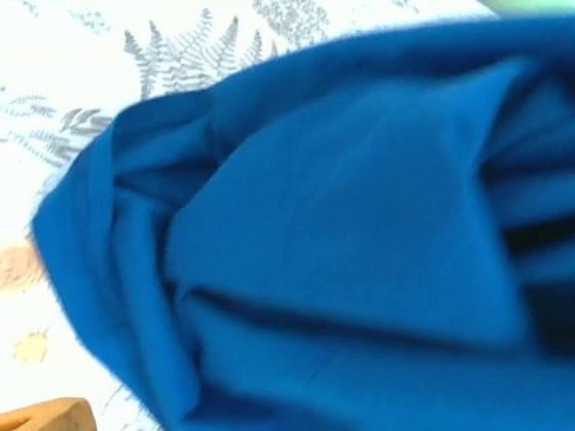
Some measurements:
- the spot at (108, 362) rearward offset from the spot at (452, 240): 89 mm
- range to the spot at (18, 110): 271 mm
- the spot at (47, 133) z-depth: 276 mm
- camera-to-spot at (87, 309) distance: 259 mm
